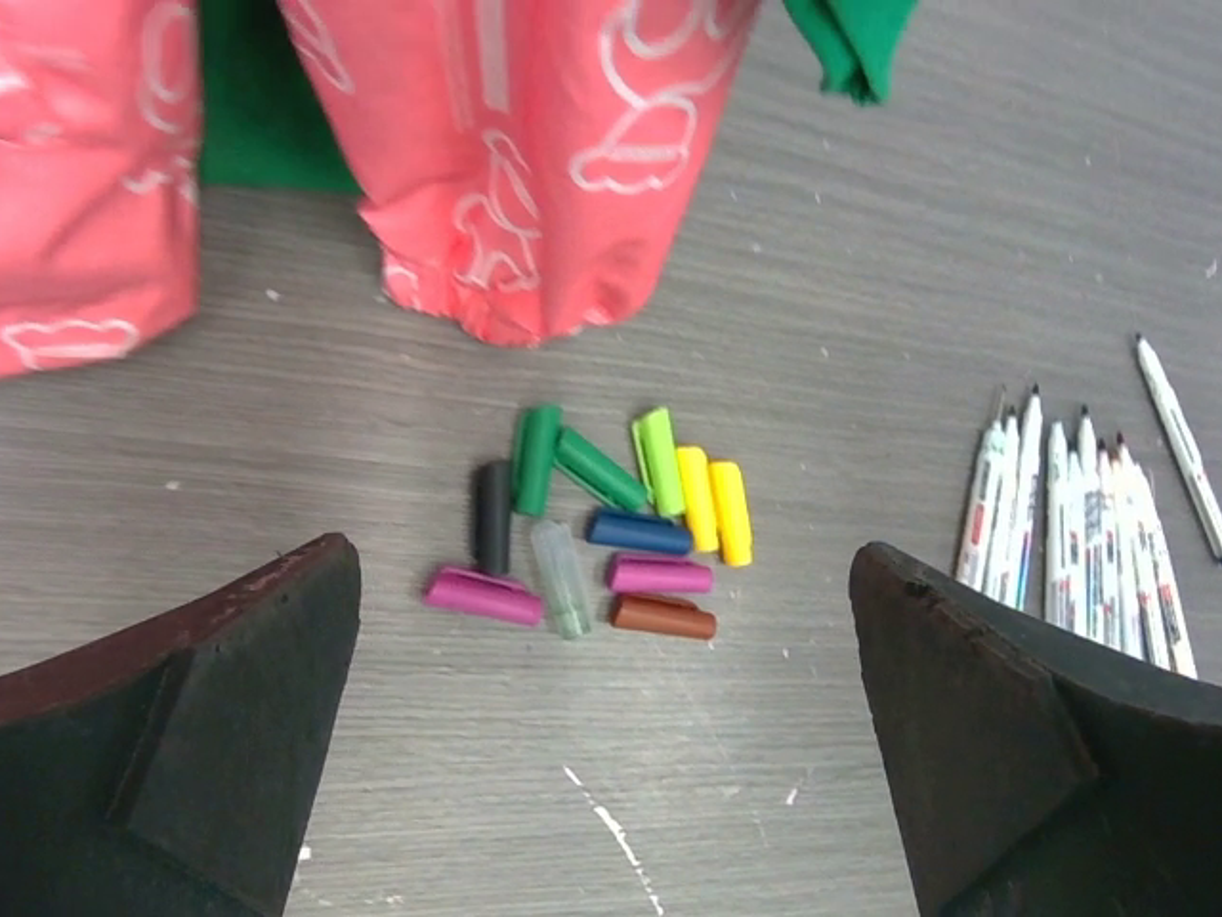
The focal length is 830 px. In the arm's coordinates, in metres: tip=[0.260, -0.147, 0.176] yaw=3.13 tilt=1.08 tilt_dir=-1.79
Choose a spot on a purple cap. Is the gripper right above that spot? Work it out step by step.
Purple cap: at (472, 593)
Going straight down, the gripper lands at: (451, 583)
Error right in the image ≈ 0.007 m
Error up in the image ≈ -0.004 m
Image right, in the arm's axes = (cos(yaw), sin(yaw)) = (cos(3.13), sin(3.13)) = (-1.000, 0.012)
Image up, in the arm's axes = (-sin(yaw), cos(yaw)) = (-0.012, -1.000)
Move = error right × image right + error up × image up = 0.007 × (-1.000, 0.012) + (-0.004) × (-0.012, -1.000) = (-0.007, 0.004) m
Target = tip + move = (0.260, -0.147) + (-0.007, 0.004) = (0.253, -0.143) m
Distance to move = √((-0.007)² + 0.004²) = 0.008 m
Lined up (within 0.02 m)? 0.008 < 0.02, so yes
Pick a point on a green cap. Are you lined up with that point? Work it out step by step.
Green cap: at (585, 463)
Going straight down, the gripper lands at: (451, 583)
Error right in the image ≈ 0.047 m
Error up in the image ≈ 0.045 m
Image right, in the arm's axes = (cos(yaw), sin(yaw)) = (cos(3.13), sin(3.13)) = (-1.000, 0.012)
Image up, in the arm's axes = (-sin(yaw), cos(yaw)) = (-0.012, -1.000)
Move = error right × image right + error up × image up = 0.047 × (-1.000, 0.012) + 0.045 × (-0.012, -1.000) = (-0.048, -0.044) m
Target = tip + move = (0.260, -0.147) + (-0.048, -0.044) = (0.212, -0.191) m
Distance to move = √((-0.048)² + (-0.044)²) = 0.065 m
Lined up (within 0.02 m)? 0.065 ≥ 0.02, so no
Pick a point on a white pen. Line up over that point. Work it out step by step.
White pen: at (1165, 400)
Going straight down, the gripper lands at: (451, 583)
Error right in the image ≈ 0.363 m
Error up in the image ≈ 0.096 m
Image right, in the arm's axes = (cos(yaw), sin(yaw)) = (cos(3.13), sin(3.13)) = (-1.000, 0.012)
Image up, in the arm's axes = (-sin(yaw), cos(yaw)) = (-0.012, -1.000)
Move = error right × image right + error up × image up = 0.363 × (-1.000, 0.012) + 0.096 × (-0.012, -1.000) = (-0.364, -0.092) m
Target = tip + move = (0.260, -0.147) + (-0.364, -0.092) = (-0.104, -0.239) m
Distance to move = √((-0.364)² + (-0.092)²) = 0.375 m
Lined up before moving (within 0.02 m)? 0.375 ≥ 0.02, so no
